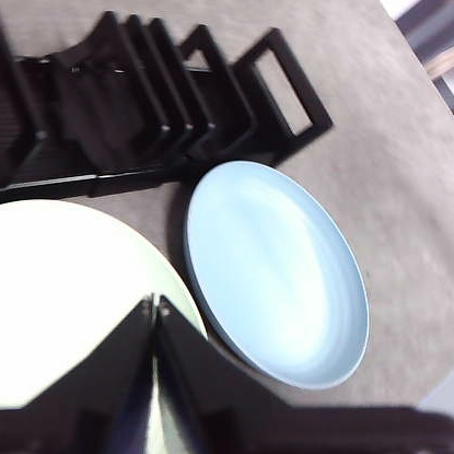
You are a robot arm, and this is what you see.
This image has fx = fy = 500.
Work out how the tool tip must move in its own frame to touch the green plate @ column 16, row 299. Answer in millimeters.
left 85 / down 85 / forward 160
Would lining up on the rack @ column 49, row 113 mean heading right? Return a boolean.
false
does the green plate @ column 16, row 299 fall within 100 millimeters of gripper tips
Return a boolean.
false
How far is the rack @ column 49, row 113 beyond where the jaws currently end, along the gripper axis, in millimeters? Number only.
277
